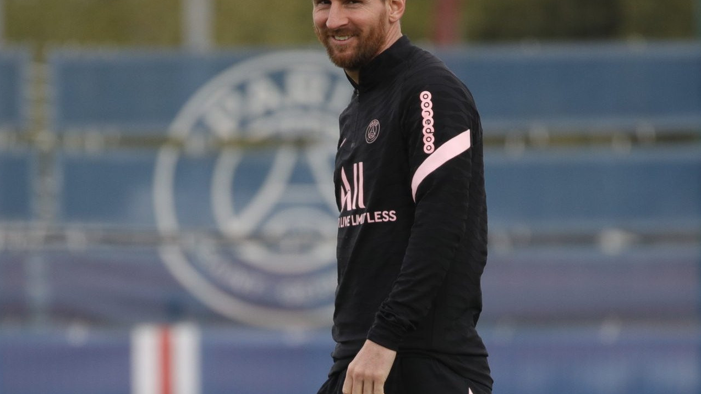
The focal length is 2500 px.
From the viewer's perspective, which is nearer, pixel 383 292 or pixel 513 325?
pixel 383 292

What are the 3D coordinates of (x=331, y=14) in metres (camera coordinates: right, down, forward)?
(-0.05, -0.48, 6.54)

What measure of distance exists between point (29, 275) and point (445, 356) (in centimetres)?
700

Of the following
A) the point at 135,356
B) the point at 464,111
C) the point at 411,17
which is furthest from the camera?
the point at 411,17

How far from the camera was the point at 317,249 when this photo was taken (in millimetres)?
13444

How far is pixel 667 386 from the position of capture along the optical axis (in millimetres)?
12487

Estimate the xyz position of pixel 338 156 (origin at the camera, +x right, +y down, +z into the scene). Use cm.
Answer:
(-3, -11, 697)

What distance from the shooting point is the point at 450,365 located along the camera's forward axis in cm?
655

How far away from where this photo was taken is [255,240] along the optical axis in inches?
521

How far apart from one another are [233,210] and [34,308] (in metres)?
1.19

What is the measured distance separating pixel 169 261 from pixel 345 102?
4.24ft

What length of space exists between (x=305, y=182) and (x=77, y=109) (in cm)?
130

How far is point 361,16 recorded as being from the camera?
655cm

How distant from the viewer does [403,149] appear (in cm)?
650

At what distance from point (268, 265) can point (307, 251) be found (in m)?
0.22

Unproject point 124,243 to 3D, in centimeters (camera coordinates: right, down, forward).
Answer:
(-123, 25, 1353)

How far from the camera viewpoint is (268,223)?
44.5 feet

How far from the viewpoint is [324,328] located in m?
13.2

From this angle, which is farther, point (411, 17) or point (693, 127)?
point (411, 17)

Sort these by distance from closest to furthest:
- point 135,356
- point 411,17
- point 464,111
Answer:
point 464,111 < point 135,356 < point 411,17

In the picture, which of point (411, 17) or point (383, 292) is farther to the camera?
point (411, 17)

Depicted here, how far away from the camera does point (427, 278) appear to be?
20.4ft

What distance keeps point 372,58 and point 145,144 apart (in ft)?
23.5
